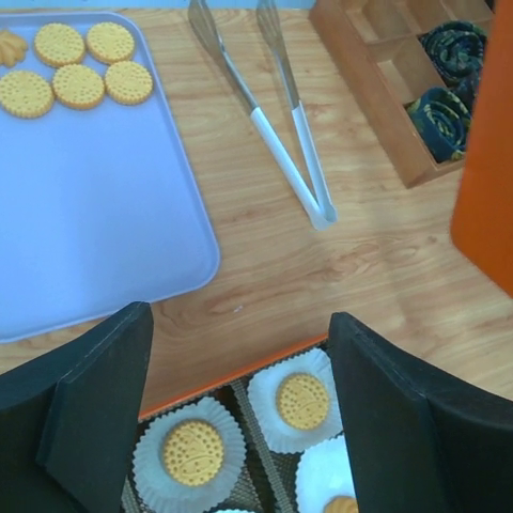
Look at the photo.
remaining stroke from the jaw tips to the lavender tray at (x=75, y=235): 19 cm
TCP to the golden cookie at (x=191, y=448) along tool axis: 4 cm
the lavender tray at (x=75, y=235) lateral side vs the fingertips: Left
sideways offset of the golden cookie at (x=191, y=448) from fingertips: Left by 4 cm
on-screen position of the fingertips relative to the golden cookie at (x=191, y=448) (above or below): Above
